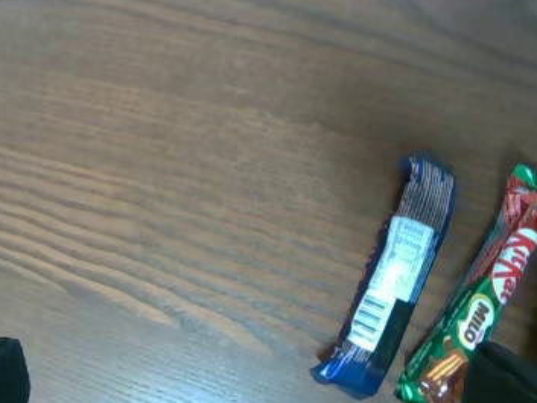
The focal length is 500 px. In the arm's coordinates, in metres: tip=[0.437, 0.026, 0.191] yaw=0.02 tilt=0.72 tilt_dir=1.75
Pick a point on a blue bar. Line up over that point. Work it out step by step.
Blue bar: at (397, 276)
Going straight down, the gripper lands at: (283, 338)
Gap right in the picture: about 0.062 m
Gap up in the picture: about 0.033 m
Picture right, in the arm's axes = (cos(yaw), sin(yaw)) = (cos(0.02), sin(0.02)) = (1.000, 0.020)
Picture up, in the arm's axes = (-sin(yaw), cos(yaw)) = (-0.020, 1.000)
Move = gap right * picture right + gap up * picture up = 0.062 * (1.000, 0.020) + 0.033 * (-0.020, 1.000) = (0.061, 0.034) m
New position = tip + move = (0.437, 0.026) + (0.061, 0.034) = (0.498, 0.060) m
Distance to move = sqrt(0.061^2 + 0.034^2) = 0.070 m
Already lined up (within 0.02 m)? 0.070 >= 0.02, so no
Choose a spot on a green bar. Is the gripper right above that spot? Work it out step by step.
Green bar: at (489, 291)
Going straight down, the gripper lands at: (283, 338)
Gap right in the picture: about 0.106 m
Gap up in the picture: about 0.025 m
Picture right, in the arm's axes = (cos(yaw), sin(yaw)) = (cos(0.02), sin(0.02)) = (1.000, 0.020)
Picture up, in the arm's axes = (-sin(yaw), cos(yaw)) = (-0.020, 1.000)
Move = gap right * picture right + gap up * picture up = 0.106 * (1.000, 0.020) + 0.025 * (-0.020, 1.000) = (0.105, 0.027) m
New position = tip + move = (0.437, 0.026) + (0.105, 0.027) = (0.542, 0.053) m
Distance to move = sqrt(0.105^2 + 0.027^2) = 0.108 m
Lined up (within 0.02 m)? 0.108 >= 0.02, so no
